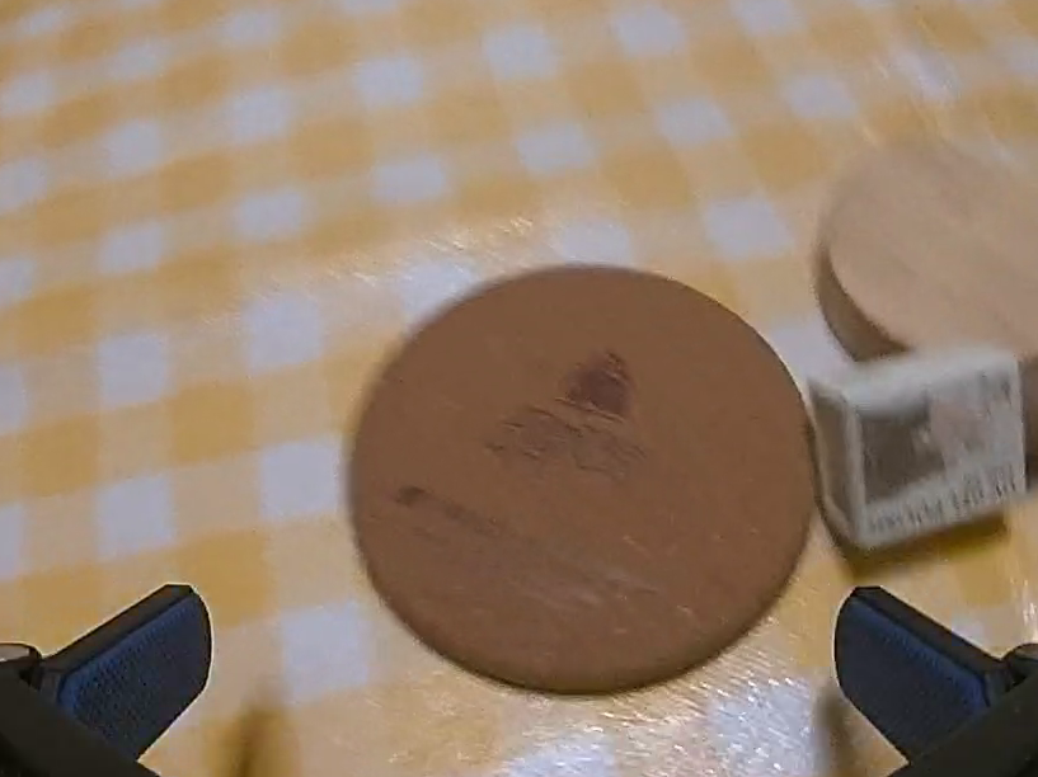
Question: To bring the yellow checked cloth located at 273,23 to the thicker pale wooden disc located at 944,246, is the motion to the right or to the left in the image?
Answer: right

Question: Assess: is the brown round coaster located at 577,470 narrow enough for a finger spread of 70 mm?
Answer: No

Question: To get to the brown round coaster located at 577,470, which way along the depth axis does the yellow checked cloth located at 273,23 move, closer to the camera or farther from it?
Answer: closer

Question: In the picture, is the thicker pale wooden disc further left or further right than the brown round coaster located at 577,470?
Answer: right

